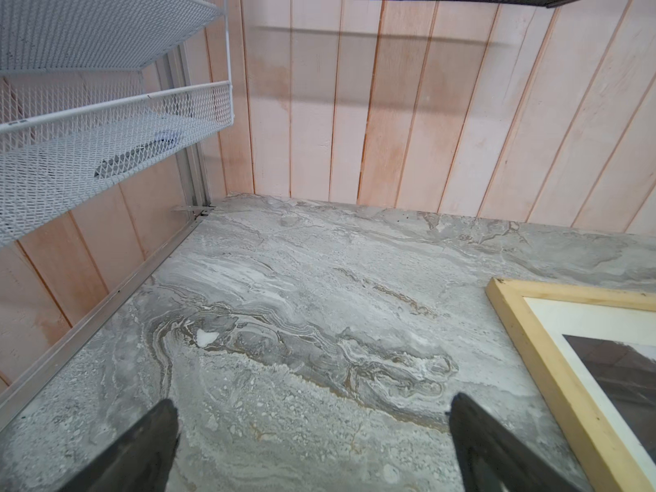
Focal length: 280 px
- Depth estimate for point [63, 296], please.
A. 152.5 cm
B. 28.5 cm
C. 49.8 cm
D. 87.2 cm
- B. 28.5 cm
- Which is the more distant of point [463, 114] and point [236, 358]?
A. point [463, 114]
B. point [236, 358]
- A. point [463, 114]
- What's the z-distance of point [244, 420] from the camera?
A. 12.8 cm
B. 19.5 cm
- B. 19.5 cm
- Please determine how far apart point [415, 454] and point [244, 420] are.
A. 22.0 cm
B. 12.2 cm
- B. 12.2 cm
